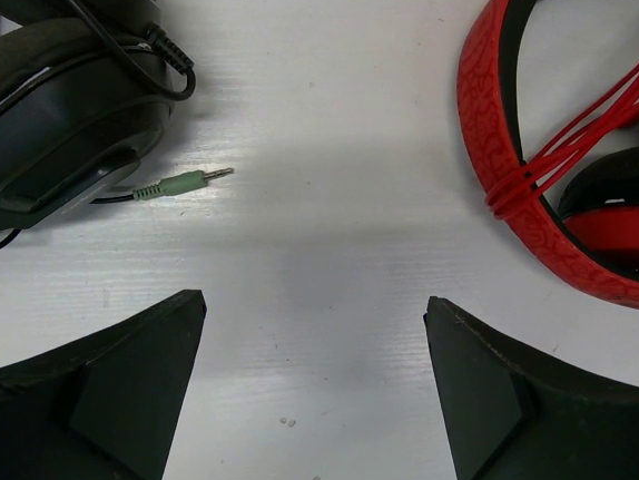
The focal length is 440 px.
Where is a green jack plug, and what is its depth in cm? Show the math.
Location: (184, 184)
Opposite edges: (134, 197), (233, 170)
Apparent size = sqrt((233 - 134)^2 + (197 - 170)^2) = 103 px
Real size: about 4.8 cm
Depth = focal length * real size / apparent size = 440 * 4.8 / 103 = 20.5 cm
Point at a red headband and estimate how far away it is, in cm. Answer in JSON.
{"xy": [498, 118], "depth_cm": 18.3}
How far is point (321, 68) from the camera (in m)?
0.216
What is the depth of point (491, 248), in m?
0.246
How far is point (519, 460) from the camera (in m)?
0.077
